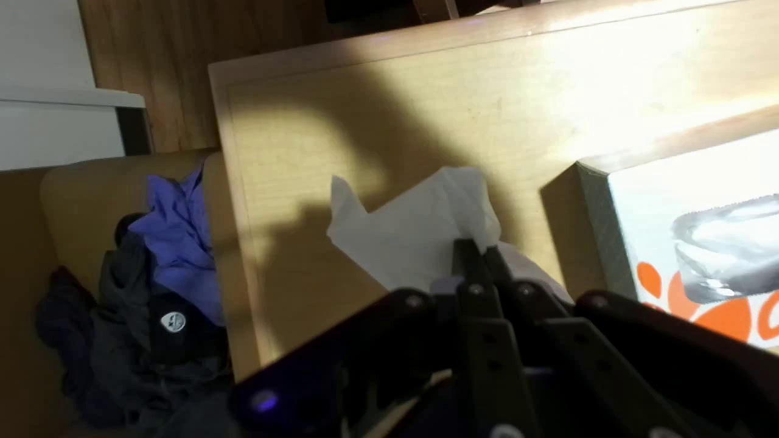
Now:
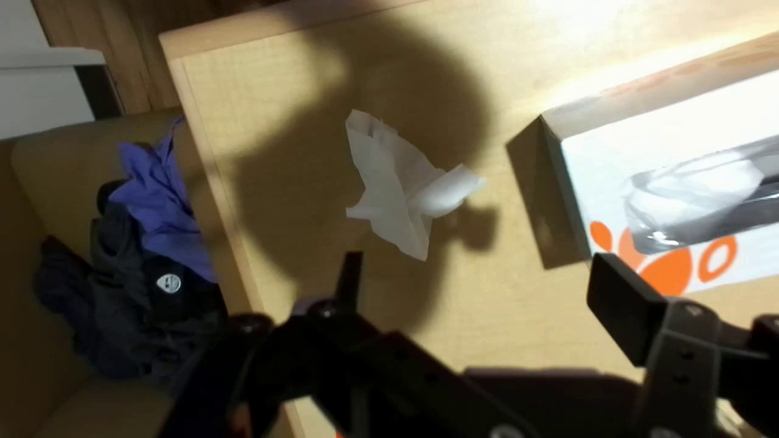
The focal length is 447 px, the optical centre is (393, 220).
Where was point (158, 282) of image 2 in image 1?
[162, 320]
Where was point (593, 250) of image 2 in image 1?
[640, 297]
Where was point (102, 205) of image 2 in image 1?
[119, 237]
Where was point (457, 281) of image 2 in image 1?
hidden
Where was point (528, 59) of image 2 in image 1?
[565, 107]
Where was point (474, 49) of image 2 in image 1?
[511, 94]
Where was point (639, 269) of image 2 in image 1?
[692, 318]
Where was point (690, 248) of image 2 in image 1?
[748, 299]
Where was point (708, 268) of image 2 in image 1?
[769, 324]
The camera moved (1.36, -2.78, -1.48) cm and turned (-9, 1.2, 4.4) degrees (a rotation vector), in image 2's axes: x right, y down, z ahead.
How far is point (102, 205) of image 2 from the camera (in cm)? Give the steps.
In image 1: (119, 237)
Lens distortion: small
Without the rotation = (119, 237) rotated by (9, -1.2, -4.4) degrees = (105, 188)
Shift in y = 188 − 205 = -17 px
Pixels from centre = 188 − 220 = -32 px
Depth = (focal length × move down − pixels from centre × move ahead) / shift = (447 × (-2.78) − (-32) × (-1.48)) / (-17) = (-1242.66 − 47.36) / (-17) = -1290.02 / (-17) = 75.9 cm
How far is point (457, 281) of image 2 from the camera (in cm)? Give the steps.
In image 1: hidden, so can't triangulate
Estimated depth ≈ 43.9 cm
